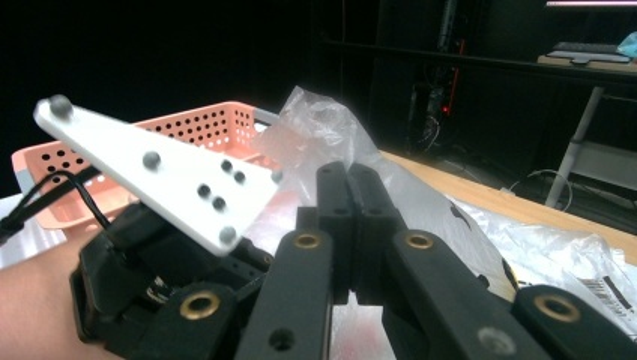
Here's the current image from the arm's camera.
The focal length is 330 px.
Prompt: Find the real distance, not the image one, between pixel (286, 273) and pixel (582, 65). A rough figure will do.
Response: 1182 mm

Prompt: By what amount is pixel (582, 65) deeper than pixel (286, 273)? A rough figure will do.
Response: 849 mm

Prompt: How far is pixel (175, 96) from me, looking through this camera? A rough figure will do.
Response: 1181 mm

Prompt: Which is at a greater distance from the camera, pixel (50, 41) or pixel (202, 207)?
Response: Pixel (50, 41)

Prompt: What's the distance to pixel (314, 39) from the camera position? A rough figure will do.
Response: 1449 mm

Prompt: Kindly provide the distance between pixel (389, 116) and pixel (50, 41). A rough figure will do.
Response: 1321 mm

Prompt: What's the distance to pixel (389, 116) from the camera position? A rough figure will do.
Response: 1636 mm

